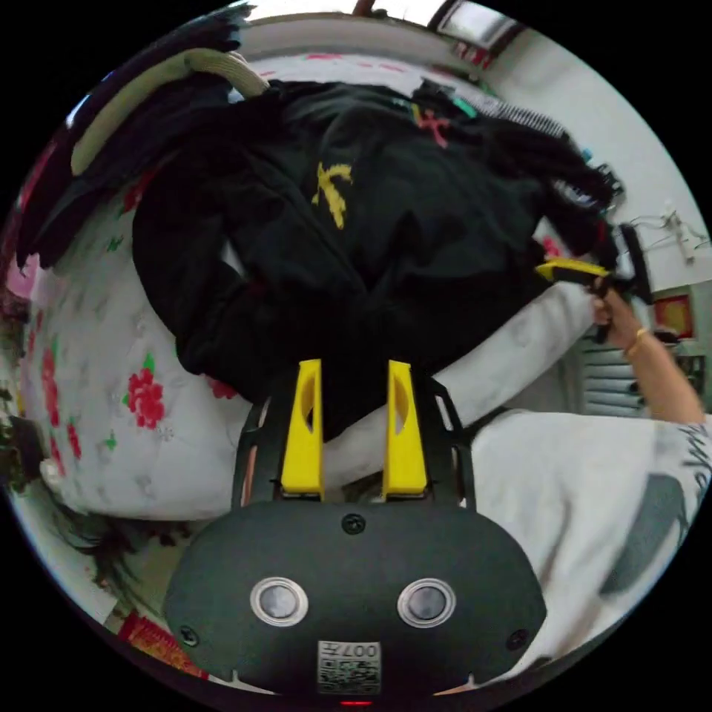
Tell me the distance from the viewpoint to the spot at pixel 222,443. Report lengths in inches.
approximately 8.3 in
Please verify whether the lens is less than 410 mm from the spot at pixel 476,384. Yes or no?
yes
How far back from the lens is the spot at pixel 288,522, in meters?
approximately 0.045 m
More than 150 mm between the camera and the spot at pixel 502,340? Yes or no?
yes
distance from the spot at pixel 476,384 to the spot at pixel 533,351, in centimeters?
approximately 14.0 cm
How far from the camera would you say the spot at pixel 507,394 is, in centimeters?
approximately 27.2 cm
